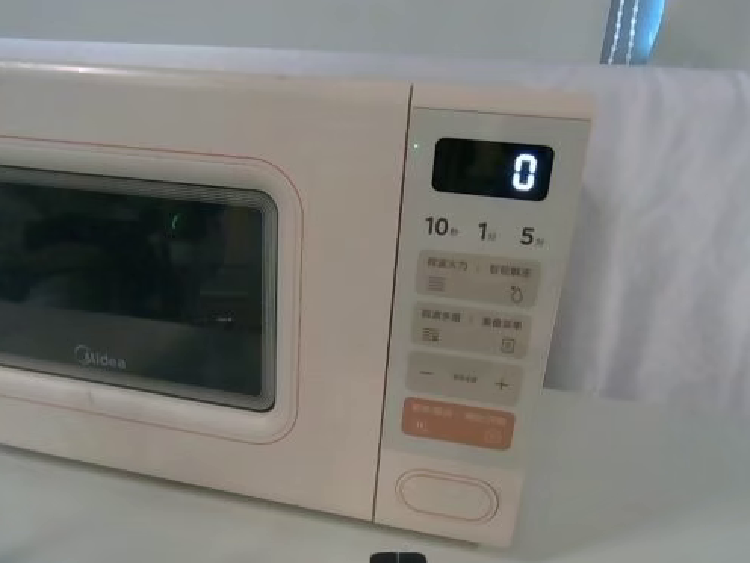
the button at pixel (434,494) overall length: 5.6 cm
depth of the button at pixel (434,494): 33.6 cm
